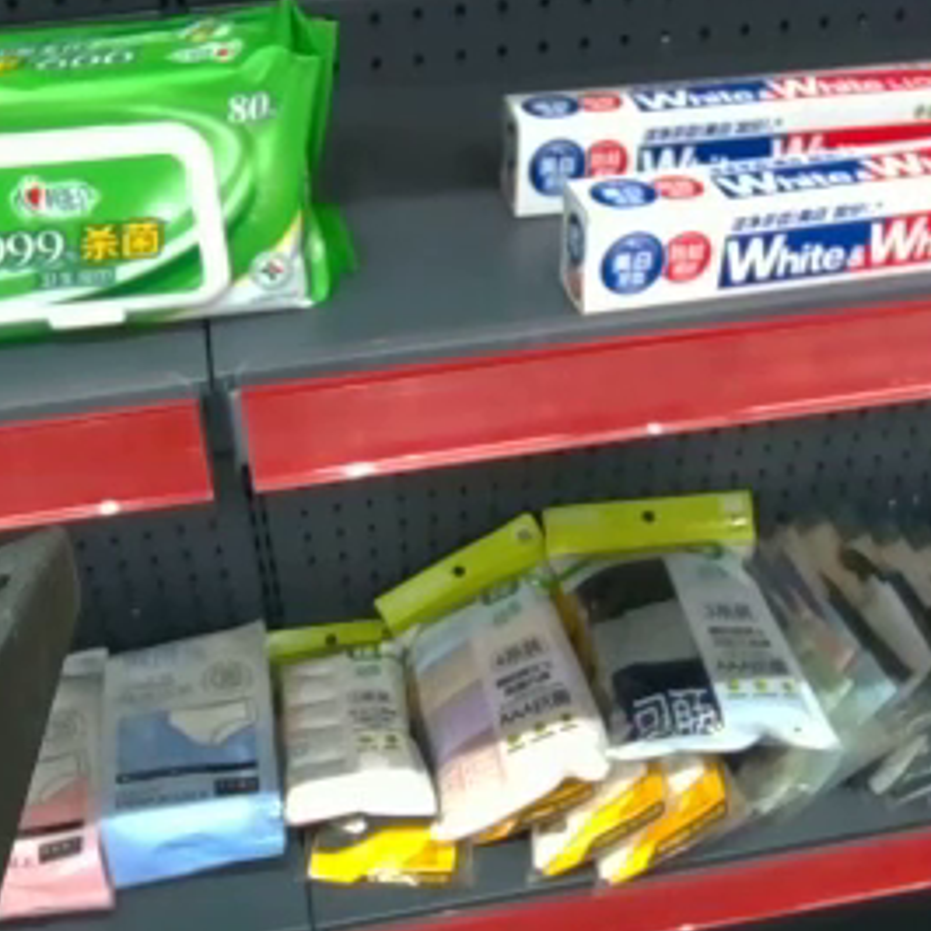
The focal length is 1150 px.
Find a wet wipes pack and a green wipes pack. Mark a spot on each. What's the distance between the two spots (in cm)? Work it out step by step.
Wet wipes pack: pixel (194, 785), depth ≈ 74.8 cm
Green wipes pack: pixel (54, 173), depth ≈ 41.1 cm
Offset across the image ≈ 27.1 cm
Depth offset = 74.8 - 41.1 = 33.7 cm
Straight-line distance = √(offset across the image² + depth offset²) = √(27.1² + 33.7²) = 43.2 cm
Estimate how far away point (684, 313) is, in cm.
44.9
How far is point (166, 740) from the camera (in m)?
0.773
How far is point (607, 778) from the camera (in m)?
0.713
